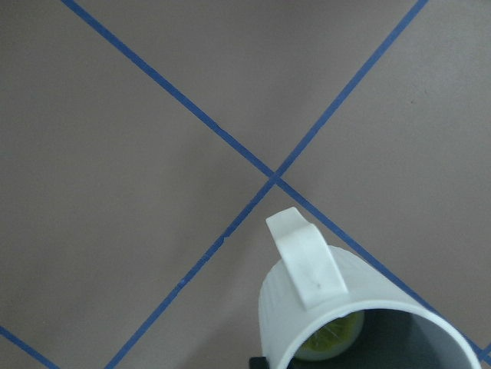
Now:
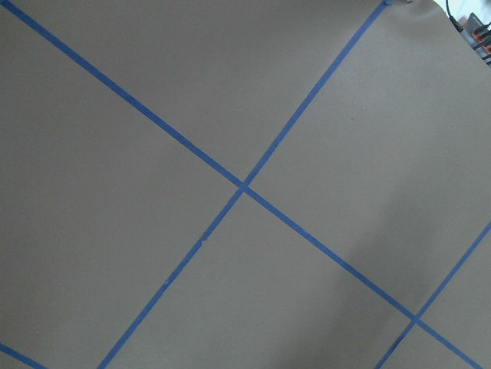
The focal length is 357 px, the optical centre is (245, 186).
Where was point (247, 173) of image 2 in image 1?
[280, 162]
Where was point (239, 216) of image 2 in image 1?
[269, 212]
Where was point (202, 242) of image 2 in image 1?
[225, 239]
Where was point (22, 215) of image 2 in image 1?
[35, 195]
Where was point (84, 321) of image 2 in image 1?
[93, 316]
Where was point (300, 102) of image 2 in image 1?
[347, 81]
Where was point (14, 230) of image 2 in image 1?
[26, 210]
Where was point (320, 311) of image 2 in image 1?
hidden
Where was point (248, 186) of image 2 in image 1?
[281, 177]
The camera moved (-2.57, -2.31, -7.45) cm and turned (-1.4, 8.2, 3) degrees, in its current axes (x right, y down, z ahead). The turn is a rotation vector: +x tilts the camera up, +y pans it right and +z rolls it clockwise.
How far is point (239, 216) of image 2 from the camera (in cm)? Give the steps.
Match in image 1: (269, 212)
Lens distortion: small
With the camera's turn undone = (269, 212) rotated by (1.4, -8.2, -3) degrees = (219, 203)
Shift in x = 219 - 239 = -20 px
Pixels from centre = 219 - 245 = -26 px
Depth = (focal length * move right - pixels from centre * move ahead) / shift = (357 * (-2.57) - (-26) * (-7.45)) / (-20) = (-917.49 - 193.7) / (-20) = -1111.19 / (-20) = 55.6 cm
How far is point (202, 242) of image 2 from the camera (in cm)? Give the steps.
Match in image 1: (225, 239)
Lens distortion: small
With the camera's turn undone = (225, 239) rotated by (1.4, -8.2, -3) degrees = (176, 233)
Shift in x = 176 - 202 = -26 px
Pixels from centre = 176 - 245 = -69 px
Depth = (focal length * move right - pixels from centre * move ahead) / shift = (357 * (-2.57) - (-69) * (-7.45)) / (-26) = (-917.49 - 514.05) / (-26) = -1431.54 / (-26) = 55.1 cm
